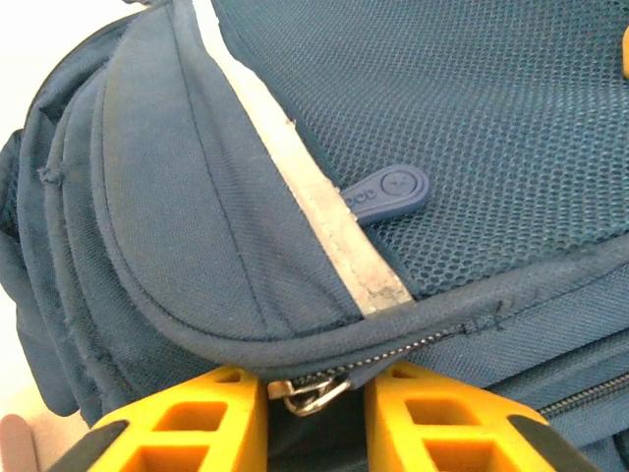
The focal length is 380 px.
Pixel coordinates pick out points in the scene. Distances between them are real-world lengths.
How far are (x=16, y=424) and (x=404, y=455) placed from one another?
21.7 cm

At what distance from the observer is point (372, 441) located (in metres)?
0.076

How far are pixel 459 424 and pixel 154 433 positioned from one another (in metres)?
0.053

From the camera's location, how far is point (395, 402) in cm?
6.8

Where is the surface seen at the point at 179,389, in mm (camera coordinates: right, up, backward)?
(-26, -31, -75)

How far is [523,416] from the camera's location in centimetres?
6.3

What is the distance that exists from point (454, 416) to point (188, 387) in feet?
0.168

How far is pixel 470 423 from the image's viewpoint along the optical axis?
0.065m

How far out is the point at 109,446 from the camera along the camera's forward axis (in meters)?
0.058

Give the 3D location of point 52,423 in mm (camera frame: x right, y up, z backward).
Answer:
(-134, -98, -196)

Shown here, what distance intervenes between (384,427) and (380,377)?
0.015 metres

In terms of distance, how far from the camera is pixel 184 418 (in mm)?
72

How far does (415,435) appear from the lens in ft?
0.193

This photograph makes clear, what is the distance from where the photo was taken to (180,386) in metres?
0.075

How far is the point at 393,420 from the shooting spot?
6.3 centimetres

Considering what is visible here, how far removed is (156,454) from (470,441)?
0.049 meters

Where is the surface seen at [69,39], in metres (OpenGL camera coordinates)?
(-0.202, 0.162, -0.318)
